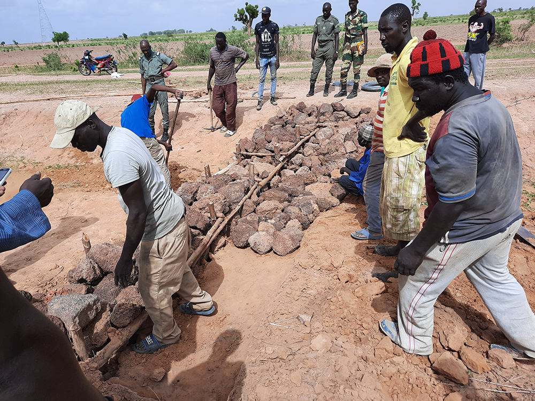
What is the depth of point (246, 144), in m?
6.520
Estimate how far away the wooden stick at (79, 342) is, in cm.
246.5
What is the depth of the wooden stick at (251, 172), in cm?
522.3
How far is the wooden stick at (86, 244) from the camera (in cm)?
357.2
